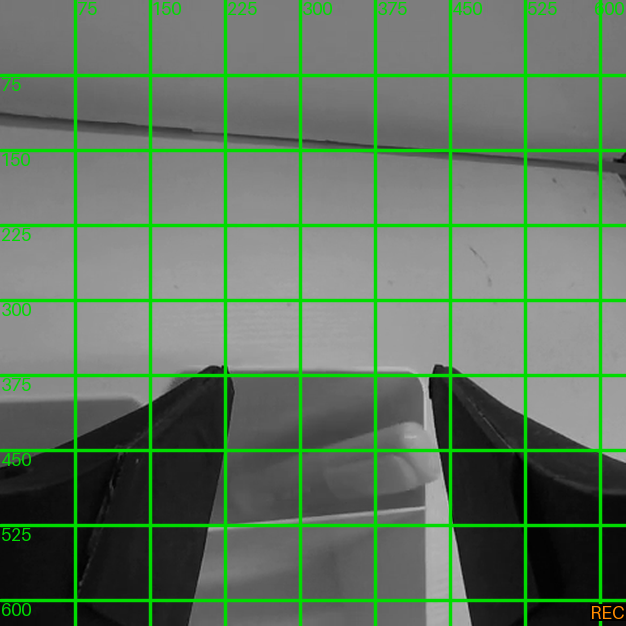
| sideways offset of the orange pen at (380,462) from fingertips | Right 0.7 inches. |
